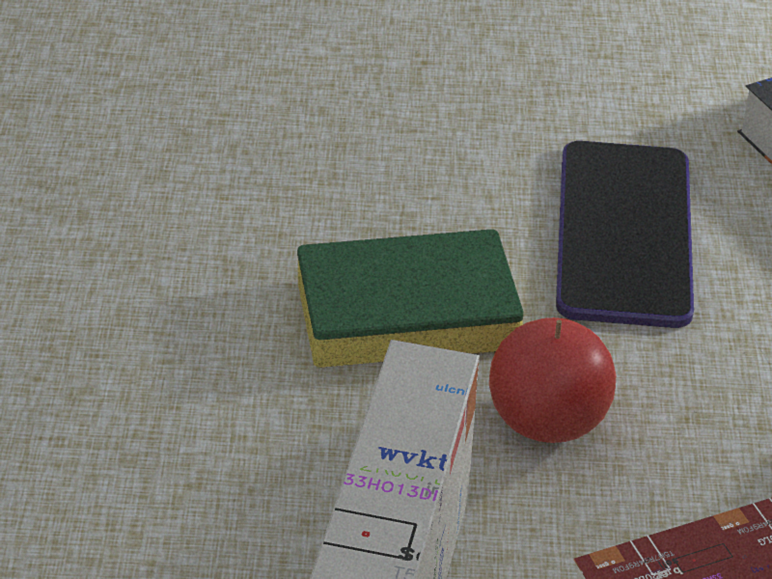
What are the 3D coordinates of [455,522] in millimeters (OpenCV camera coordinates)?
(32, 106, 912)

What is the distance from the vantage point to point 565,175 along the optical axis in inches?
44.38

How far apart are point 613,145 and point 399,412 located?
0.34 m

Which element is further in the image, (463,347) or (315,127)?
(315,127)

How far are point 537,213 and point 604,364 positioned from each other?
178 millimetres

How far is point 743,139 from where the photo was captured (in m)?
1.17

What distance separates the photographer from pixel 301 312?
1.05 meters

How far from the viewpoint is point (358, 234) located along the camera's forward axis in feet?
3.60

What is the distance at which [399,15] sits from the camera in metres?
1.26

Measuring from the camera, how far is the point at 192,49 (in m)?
1.22

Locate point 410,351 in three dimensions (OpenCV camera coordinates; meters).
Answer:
(0.011, 0.028, 0.887)

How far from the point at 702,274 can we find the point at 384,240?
6.85 inches

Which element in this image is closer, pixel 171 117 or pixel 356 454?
pixel 356 454

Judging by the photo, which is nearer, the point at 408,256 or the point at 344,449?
the point at 344,449

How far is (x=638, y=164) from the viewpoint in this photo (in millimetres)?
1136

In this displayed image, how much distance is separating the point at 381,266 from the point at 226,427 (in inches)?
4.84

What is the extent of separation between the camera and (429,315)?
1.01 metres

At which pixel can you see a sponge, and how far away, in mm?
(406, 295), 1020 mm
